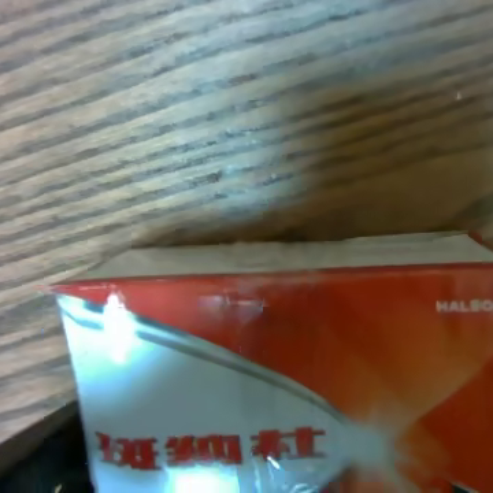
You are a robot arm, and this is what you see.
The TCP, moving up or down in the tool frame to center on the box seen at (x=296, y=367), needs to go 1 inch up.
